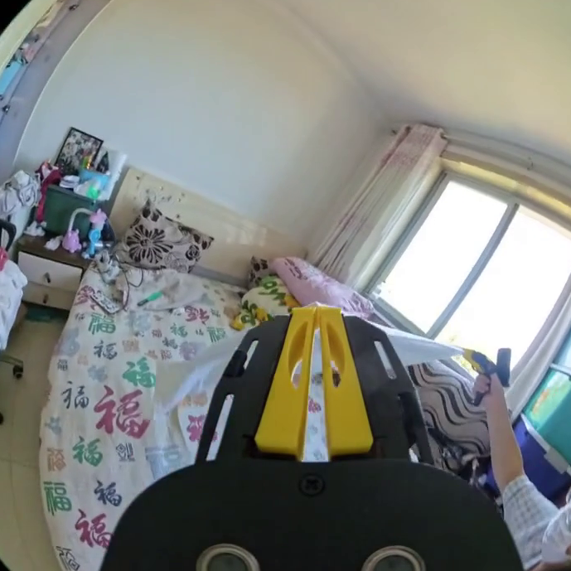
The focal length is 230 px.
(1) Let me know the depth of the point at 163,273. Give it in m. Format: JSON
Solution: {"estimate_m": 2.292}
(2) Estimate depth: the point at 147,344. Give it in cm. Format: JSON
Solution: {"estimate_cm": 159.2}
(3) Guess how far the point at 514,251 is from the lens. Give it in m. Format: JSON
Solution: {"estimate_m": 1.768}
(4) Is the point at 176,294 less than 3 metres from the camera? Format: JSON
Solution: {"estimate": true}
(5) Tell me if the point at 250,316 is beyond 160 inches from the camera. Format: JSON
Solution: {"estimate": false}
